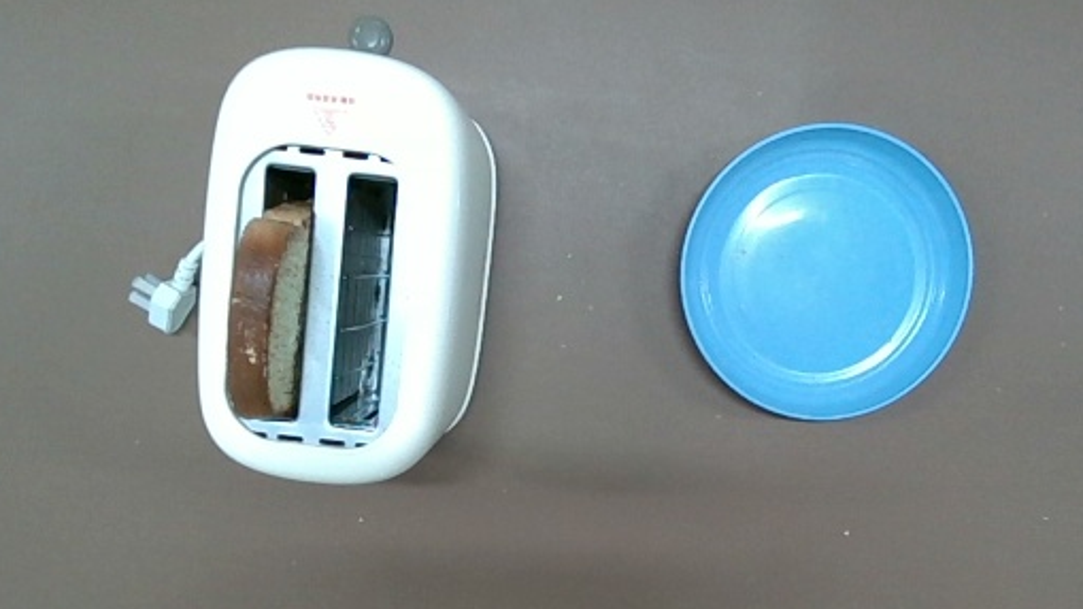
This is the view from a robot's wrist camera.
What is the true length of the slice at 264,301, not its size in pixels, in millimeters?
101 mm
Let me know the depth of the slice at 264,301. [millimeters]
370 mm
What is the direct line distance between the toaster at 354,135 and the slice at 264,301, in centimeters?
9.5 cm
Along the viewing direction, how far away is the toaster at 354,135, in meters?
0.400 m
